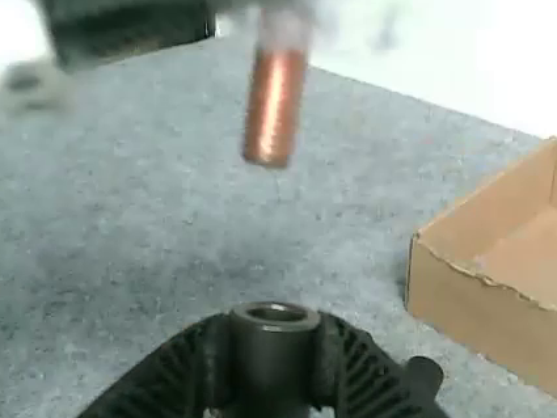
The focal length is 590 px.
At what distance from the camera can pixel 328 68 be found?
0.66 metres

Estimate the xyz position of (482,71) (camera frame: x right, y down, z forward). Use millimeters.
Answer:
(178, -120, 510)

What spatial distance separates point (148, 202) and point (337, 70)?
30.8cm

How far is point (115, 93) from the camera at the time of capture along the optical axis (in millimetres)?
614

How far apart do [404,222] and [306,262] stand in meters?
0.08

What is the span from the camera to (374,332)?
300 mm

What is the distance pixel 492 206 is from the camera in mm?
331

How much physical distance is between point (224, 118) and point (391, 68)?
0.17 metres

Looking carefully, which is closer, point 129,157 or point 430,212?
point 430,212

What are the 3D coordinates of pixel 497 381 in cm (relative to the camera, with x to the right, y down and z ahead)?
(10.1, 8.0, 26.9)

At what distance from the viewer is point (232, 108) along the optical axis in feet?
1.87

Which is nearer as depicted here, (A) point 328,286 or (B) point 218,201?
(A) point 328,286

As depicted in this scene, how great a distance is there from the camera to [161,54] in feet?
2.37

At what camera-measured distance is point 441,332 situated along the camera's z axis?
11.72 inches

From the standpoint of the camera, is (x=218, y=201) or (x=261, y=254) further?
(x=218, y=201)

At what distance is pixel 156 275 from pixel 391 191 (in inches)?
6.90

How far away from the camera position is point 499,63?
0.49m
